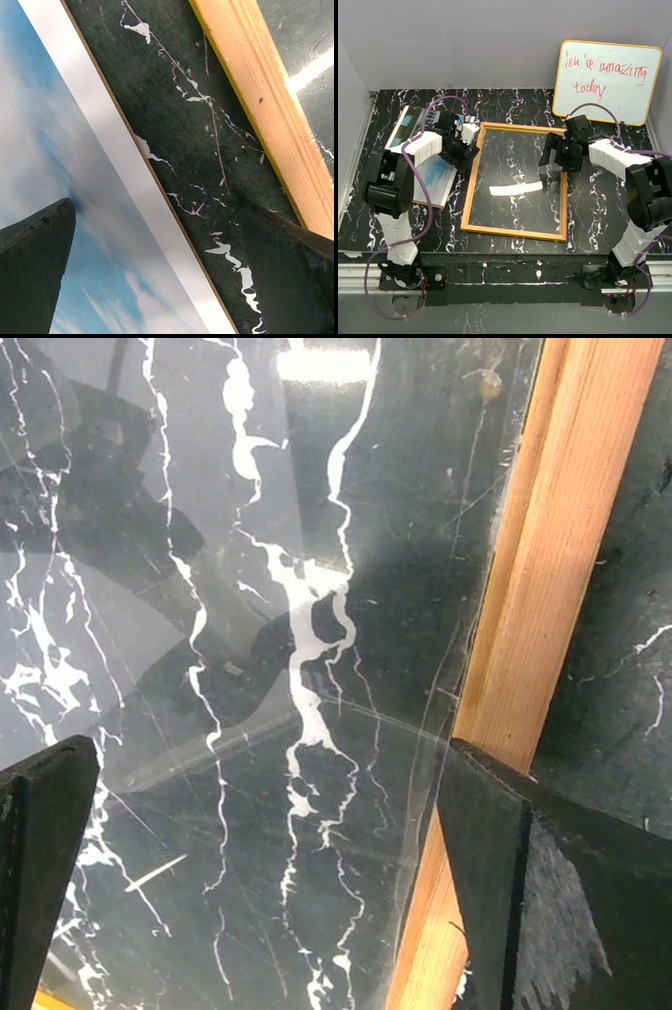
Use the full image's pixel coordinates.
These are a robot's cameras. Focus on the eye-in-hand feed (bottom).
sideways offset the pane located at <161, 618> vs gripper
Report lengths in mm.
It's 33 millimetres left.
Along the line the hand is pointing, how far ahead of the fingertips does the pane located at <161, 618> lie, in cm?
Still 6 centimetres.
